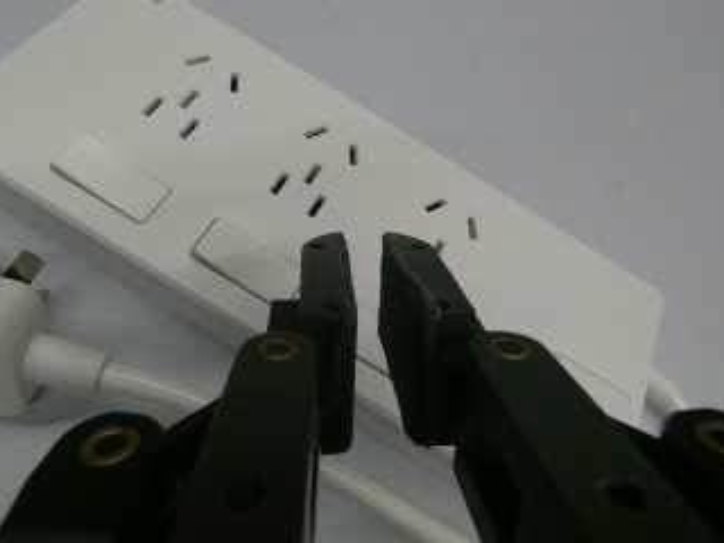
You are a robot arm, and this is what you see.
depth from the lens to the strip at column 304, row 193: 14.4 centimetres
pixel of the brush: Not in this picture
